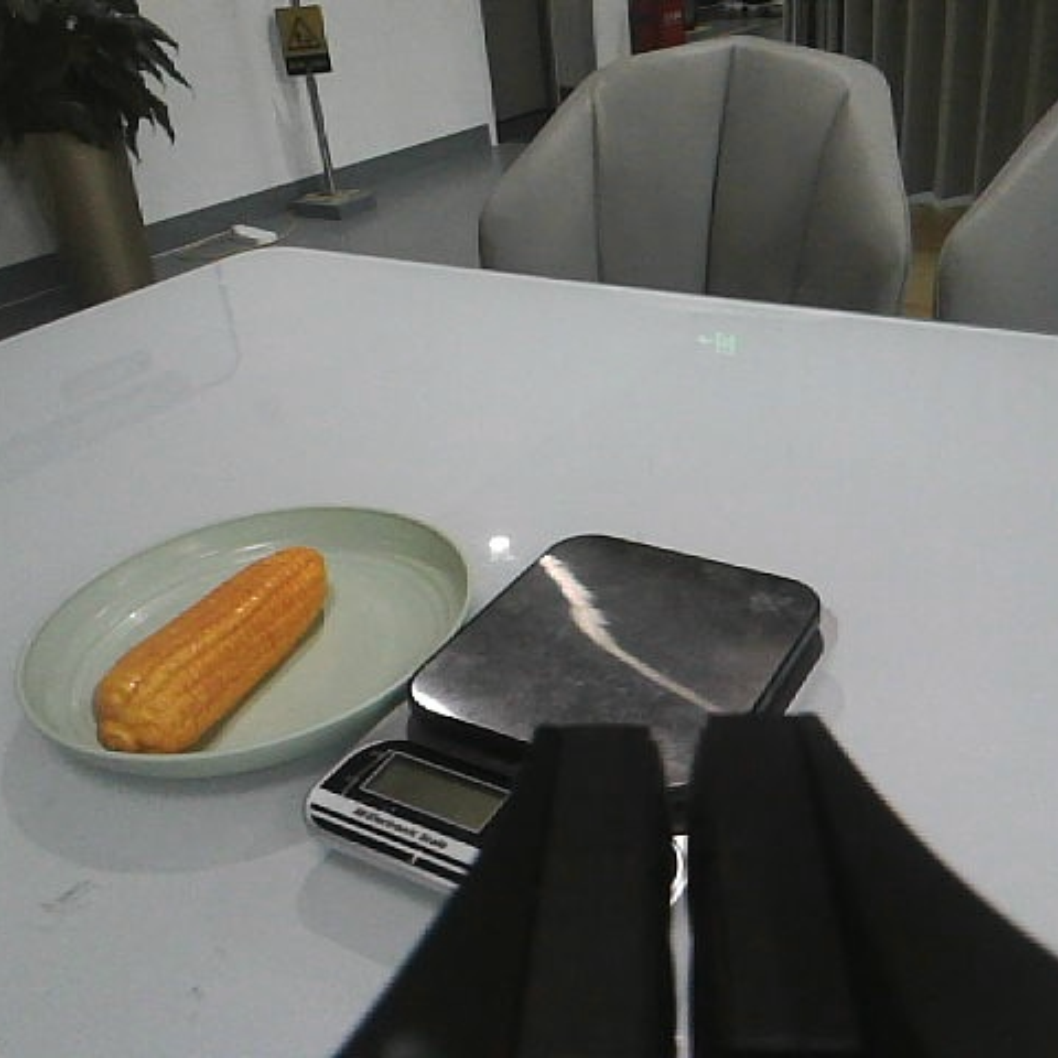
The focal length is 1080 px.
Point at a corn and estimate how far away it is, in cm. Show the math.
Position in the image: (190, 673)
Edge pixels: (107, 746), (321, 555)
Size in pixels = sqrt((321 - 107)^2 + (746 - 555)^2) = 287 px
Physical size: about 12.9 cm
Depth = focal length * physical size / size in pixels = 1080 * 12.9 / 287 = 48.5 cm
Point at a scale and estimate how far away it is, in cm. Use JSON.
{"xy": [618, 629], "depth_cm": 46.2}
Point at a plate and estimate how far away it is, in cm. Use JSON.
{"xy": [397, 596], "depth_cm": 54.8}
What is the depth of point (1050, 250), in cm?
106.6
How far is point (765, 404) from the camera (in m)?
0.756
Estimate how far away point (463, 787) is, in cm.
40.4
